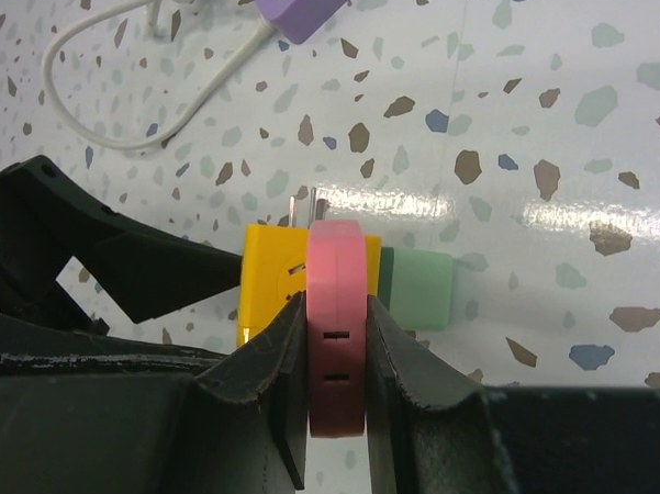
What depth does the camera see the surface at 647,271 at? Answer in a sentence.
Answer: The range from the camera to the surface at 647,271 is 7.5in.
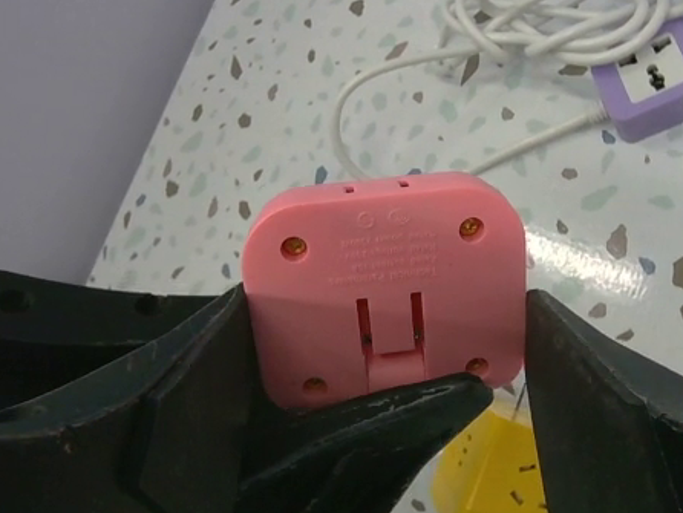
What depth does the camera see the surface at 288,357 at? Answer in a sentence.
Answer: The range from the camera to the surface at 288,357 is 5.5in.
